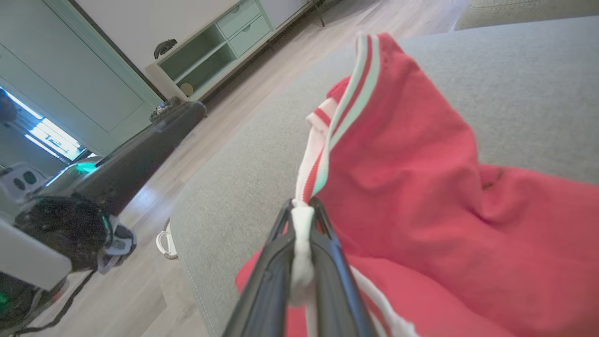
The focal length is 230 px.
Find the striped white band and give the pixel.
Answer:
(302,224)

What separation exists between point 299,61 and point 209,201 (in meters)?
1.64

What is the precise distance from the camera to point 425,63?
26.4 cm

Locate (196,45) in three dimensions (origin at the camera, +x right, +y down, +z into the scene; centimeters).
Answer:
(-84.0, -115.0, 184.3)

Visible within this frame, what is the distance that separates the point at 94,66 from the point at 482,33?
9.140ft

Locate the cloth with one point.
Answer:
[420, 187]

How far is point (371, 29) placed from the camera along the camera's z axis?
4.641 feet

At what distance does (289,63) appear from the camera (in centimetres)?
174.5

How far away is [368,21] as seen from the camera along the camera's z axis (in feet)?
5.00

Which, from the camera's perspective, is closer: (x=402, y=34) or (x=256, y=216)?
(x=256, y=216)

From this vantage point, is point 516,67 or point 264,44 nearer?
point 516,67

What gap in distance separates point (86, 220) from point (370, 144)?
15.0cm

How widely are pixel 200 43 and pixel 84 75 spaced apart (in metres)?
1.10

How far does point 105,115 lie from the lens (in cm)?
214.5

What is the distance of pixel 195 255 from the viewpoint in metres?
0.28

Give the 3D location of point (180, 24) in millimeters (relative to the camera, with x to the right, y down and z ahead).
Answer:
(-933, -1277, 1765)

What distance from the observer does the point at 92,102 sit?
2041 millimetres

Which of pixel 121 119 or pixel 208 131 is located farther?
pixel 121 119

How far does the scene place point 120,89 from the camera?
6.994 ft
